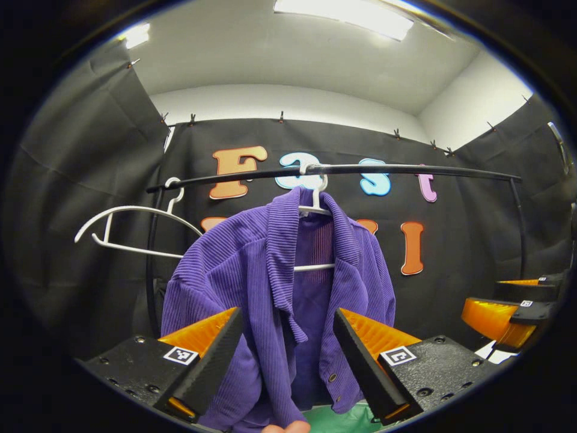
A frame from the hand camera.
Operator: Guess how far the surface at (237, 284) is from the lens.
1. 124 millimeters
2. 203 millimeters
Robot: 2
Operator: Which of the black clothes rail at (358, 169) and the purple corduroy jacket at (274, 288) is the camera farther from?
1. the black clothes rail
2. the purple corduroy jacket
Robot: 1
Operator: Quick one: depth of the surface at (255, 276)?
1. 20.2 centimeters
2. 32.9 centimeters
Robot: 1
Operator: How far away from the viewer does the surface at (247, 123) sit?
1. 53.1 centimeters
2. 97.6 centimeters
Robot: 2
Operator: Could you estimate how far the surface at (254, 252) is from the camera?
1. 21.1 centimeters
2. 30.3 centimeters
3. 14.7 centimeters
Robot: 1
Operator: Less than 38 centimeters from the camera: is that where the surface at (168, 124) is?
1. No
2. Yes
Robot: 1
